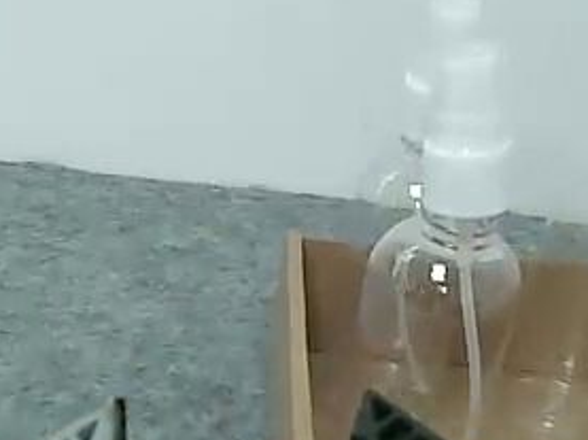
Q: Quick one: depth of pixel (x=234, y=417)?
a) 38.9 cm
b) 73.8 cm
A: a
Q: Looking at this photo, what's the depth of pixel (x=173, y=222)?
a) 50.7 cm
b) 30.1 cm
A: a
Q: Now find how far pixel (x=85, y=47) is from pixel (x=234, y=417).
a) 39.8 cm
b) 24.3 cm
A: b
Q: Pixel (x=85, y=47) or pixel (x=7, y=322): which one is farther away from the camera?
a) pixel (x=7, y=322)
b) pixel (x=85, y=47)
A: b
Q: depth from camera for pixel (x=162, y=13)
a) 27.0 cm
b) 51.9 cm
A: b
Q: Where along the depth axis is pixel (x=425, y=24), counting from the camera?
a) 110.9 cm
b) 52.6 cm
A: b
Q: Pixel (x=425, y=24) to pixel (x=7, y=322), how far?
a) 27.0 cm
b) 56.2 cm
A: a
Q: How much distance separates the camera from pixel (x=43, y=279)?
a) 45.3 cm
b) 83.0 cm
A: a
